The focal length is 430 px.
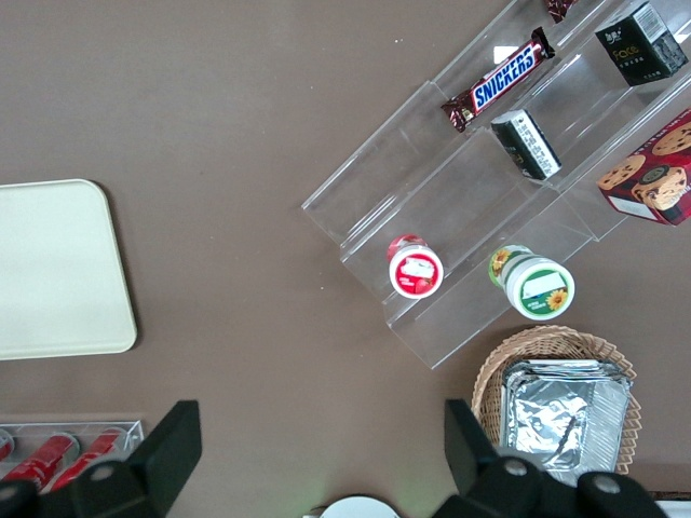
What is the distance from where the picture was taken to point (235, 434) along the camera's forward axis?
67.4 cm

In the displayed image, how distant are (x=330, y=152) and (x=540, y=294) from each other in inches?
12.64

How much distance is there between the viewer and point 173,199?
0.583 metres

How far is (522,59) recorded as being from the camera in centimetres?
44.9

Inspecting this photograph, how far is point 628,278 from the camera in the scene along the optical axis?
0.590 metres

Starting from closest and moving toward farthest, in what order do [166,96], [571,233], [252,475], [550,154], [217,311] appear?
[550,154]
[571,233]
[166,96]
[217,311]
[252,475]

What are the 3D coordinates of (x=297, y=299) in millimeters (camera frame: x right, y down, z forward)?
(-78, 62, 613)

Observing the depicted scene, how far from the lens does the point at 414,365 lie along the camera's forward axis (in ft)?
2.082

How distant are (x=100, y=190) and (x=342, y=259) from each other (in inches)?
13.48

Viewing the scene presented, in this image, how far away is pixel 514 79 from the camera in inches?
18.02

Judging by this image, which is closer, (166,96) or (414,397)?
(166,96)

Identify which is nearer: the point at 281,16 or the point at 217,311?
the point at 281,16

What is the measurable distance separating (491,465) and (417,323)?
469 millimetres

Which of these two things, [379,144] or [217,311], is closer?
[379,144]

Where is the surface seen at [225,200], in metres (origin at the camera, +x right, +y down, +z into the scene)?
(-0.172, -0.076, 0.581)

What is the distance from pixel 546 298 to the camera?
0.354 metres

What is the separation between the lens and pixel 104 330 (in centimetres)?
63.6

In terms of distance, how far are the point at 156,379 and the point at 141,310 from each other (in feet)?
0.371

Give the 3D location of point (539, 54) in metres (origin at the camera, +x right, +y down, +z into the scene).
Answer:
(0.195, -0.210, 0.449)

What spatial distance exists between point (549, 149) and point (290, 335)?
414 mm

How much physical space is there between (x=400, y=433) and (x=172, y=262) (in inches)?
16.71

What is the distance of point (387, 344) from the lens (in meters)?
0.627

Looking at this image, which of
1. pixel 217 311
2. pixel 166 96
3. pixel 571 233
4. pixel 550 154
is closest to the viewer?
pixel 550 154
